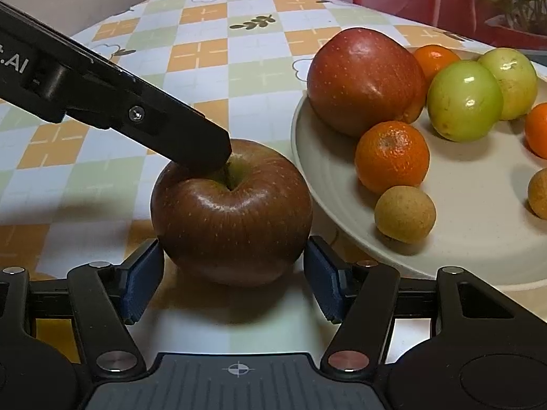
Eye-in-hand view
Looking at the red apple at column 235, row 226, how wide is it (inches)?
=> 2 in
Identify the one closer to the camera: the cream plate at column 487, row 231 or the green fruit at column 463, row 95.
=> the cream plate
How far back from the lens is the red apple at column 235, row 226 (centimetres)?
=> 12 cm
